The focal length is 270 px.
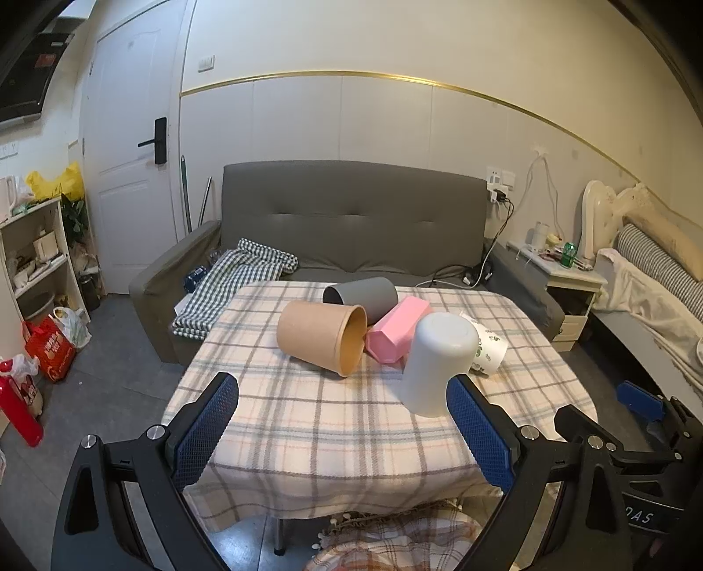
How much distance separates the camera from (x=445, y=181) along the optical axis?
0.99 meters

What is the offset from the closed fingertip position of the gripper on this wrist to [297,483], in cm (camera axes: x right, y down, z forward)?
(-4.2, 13.5, 7.8)

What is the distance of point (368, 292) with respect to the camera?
394mm

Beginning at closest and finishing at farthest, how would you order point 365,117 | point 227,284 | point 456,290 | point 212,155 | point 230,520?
point 230,520 < point 456,290 < point 227,284 < point 365,117 < point 212,155

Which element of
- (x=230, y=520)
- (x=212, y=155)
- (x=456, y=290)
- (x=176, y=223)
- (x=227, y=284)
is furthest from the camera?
(x=176, y=223)

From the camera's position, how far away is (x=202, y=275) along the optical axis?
89.9cm

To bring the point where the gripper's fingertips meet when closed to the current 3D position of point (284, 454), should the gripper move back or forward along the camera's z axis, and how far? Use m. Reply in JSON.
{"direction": "forward", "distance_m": 0.095}

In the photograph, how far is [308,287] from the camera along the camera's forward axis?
0.53m

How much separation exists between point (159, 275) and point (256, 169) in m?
0.58

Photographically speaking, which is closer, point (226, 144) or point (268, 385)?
point (268, 385)

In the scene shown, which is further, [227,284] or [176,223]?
[176,223]

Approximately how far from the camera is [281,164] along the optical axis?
3.272ft

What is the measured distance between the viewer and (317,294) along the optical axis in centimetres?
50.8

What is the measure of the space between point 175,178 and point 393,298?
129.4cm

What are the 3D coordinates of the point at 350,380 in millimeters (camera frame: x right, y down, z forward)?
(11, 97, 322)

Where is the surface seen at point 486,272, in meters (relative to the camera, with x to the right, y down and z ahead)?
(0.624, -0.122, 1.048)

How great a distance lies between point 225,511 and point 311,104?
50.93 inches

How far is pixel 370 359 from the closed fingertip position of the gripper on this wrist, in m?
0.23

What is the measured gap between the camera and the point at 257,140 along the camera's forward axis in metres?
1.01

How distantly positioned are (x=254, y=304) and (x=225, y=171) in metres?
0.86

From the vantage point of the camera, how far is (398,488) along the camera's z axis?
0.695 feet

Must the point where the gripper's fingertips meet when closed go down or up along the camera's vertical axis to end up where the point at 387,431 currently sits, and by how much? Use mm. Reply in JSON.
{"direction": "down", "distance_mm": 101}

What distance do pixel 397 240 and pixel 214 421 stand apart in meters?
1.07

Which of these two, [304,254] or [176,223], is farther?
[176,223]

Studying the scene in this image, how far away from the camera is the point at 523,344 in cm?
39.0

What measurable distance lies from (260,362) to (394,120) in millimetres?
1104

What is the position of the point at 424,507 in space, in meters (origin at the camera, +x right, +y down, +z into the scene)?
(0.124, 0.309, 0.305)
